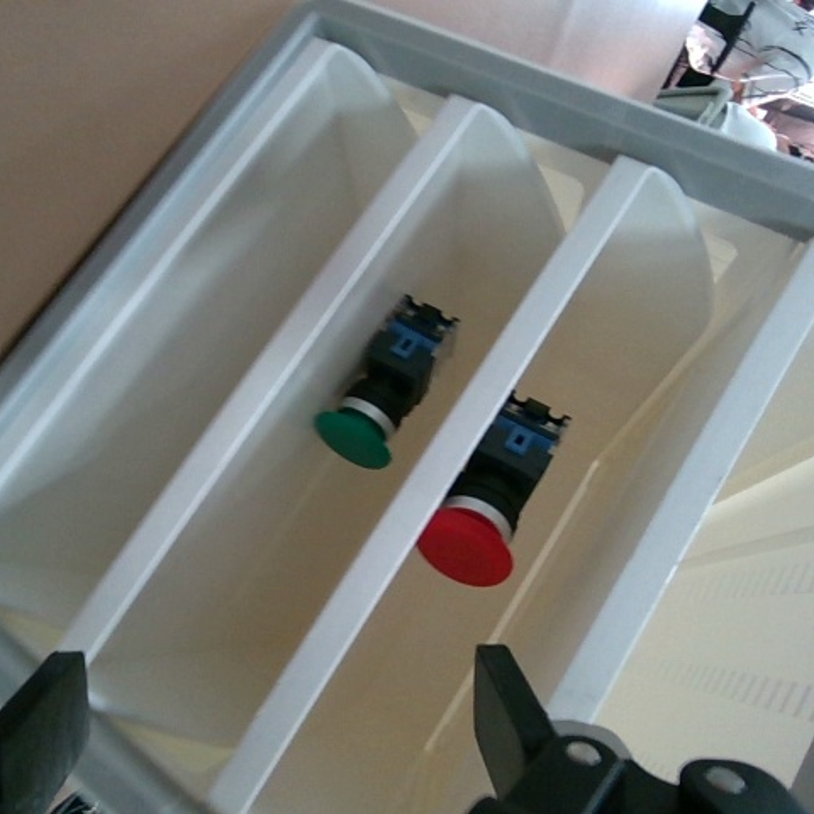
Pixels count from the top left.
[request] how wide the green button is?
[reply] around 38 mm
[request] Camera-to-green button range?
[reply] around 289 mm
